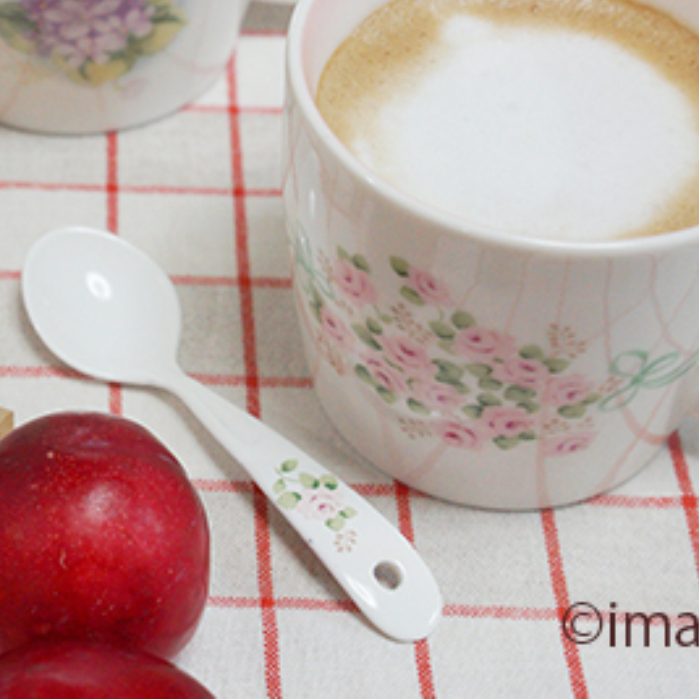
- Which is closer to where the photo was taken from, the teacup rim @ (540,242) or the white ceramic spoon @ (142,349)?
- the teacup rim
